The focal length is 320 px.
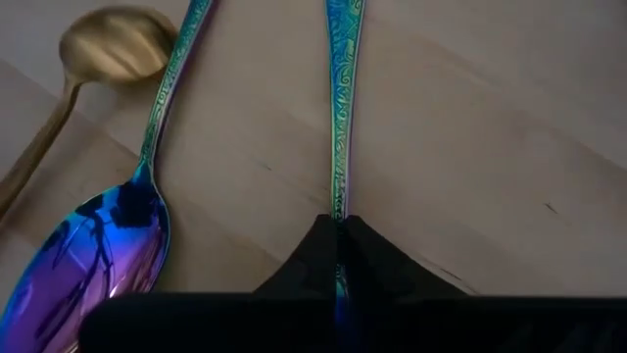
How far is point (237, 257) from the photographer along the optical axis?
0.326 ft

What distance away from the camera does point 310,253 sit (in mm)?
76

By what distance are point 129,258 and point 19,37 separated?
0.295 feet

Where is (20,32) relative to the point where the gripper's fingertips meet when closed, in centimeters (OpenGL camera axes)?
(-11.4, 7.1, -0.1)

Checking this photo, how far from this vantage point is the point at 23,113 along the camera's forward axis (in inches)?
4.25

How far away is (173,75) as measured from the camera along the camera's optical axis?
0.344 feet

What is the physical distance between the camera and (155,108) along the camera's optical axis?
10.4cm

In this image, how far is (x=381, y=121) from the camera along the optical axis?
102 mm

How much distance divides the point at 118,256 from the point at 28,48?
0.270 feet

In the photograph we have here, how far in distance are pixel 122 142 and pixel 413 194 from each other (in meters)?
0.097

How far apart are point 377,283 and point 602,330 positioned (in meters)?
0.036

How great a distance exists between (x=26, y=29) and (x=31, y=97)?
25mm

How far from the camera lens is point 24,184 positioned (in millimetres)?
104

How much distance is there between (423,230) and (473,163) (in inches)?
1.04

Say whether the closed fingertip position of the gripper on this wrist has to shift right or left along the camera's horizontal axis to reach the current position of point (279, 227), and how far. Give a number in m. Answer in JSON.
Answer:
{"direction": "left", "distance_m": 0.021}

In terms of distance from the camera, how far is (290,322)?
0.034m

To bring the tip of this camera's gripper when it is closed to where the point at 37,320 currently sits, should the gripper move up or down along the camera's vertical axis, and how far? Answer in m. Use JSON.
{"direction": "down", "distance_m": 0.021}

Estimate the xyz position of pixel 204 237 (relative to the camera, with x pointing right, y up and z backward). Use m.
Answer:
(-0.035, -0.019, -0.101)

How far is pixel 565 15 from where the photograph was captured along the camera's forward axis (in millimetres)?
102

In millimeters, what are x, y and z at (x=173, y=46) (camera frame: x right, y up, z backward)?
(-48, 45, -107)

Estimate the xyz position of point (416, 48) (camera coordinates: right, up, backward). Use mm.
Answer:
(33, 43, -103)

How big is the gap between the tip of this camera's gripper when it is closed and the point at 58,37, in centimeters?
12.1
